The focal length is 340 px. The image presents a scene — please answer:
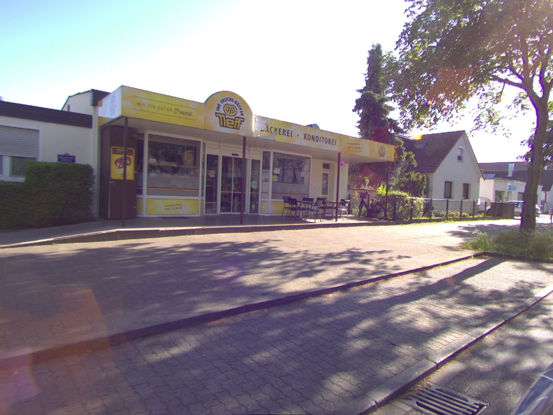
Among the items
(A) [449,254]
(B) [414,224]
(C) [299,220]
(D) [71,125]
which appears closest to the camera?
(A) [449,254]

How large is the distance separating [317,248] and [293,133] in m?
5.01

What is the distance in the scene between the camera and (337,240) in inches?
372

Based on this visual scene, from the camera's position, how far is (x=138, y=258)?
19.9ft

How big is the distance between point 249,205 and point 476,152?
72.0 ft

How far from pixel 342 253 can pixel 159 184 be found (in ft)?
20.3

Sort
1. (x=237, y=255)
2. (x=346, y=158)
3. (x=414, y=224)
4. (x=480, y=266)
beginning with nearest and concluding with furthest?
(x=237, y=255)
(x=480, y=266)
(x=414, y=224)
(x=346, y=158)

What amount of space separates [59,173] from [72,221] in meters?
1.52

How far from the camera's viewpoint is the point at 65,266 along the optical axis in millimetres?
5379

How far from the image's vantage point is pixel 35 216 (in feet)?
26.8

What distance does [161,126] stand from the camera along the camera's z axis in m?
10.1

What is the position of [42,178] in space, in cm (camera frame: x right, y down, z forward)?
(-555, -66, 811)

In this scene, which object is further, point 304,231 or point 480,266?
point 304,231

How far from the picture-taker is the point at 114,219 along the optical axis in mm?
9289

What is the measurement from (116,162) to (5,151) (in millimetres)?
2716

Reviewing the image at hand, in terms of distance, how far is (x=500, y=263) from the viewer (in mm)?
8112

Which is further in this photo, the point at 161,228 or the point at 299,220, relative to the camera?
the point at 299,220

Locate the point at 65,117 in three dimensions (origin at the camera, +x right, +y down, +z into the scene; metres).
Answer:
(-5.99, -2.46, 9.68)

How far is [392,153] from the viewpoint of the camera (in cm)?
1568

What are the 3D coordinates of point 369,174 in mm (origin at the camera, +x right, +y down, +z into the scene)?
(5709, -1931, 21128)

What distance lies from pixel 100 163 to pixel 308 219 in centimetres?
710

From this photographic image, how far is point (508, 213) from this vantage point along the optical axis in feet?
85.3
